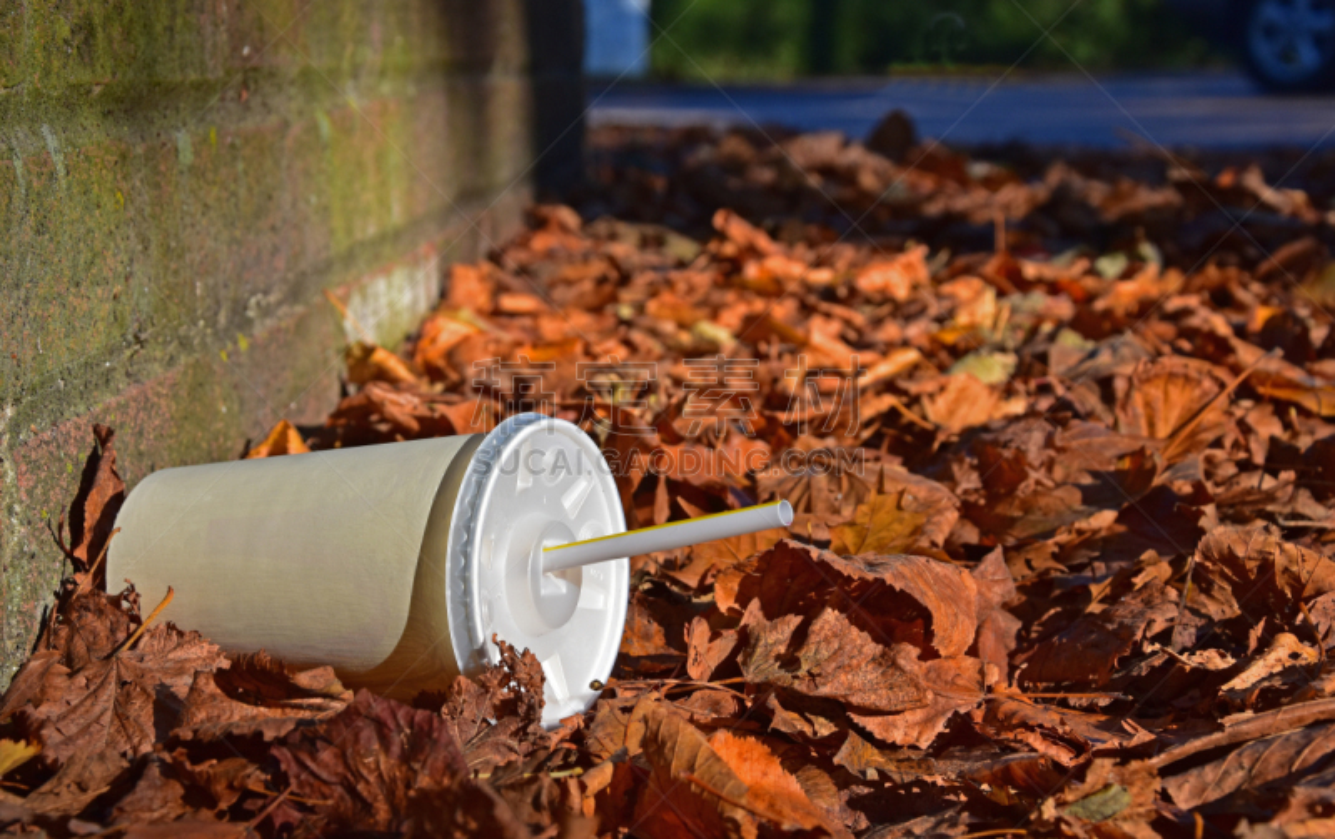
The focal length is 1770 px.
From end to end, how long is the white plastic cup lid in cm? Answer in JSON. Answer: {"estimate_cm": 9.0}
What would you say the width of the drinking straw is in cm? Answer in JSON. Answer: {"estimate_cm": 0.7}
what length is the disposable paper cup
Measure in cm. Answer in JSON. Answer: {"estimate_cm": 14.7}
